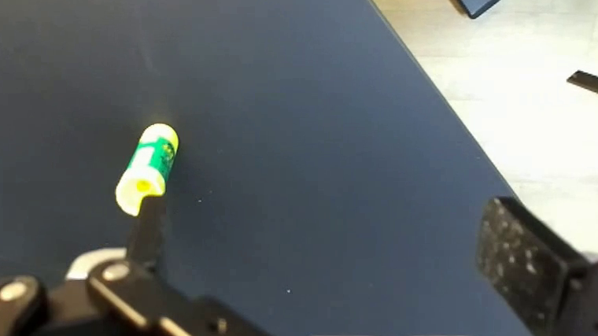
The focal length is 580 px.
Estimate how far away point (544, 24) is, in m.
1.19
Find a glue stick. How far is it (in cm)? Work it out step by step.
Position in the image: (149, 169)
Opposite edges: (130, 161), (168, 179)
Size in pixels = √((168 - 130)² + (179 - 161)²) = 42 px
Physical size ≈ 3.0 cm
Distance = focal length × physical size / size in pixels = 580 × 3.0 / 42 = 41.4 cm
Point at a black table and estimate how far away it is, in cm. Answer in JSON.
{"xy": [225, 39], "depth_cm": 45.6}
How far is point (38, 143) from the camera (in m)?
0.49
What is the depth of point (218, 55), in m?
0.46
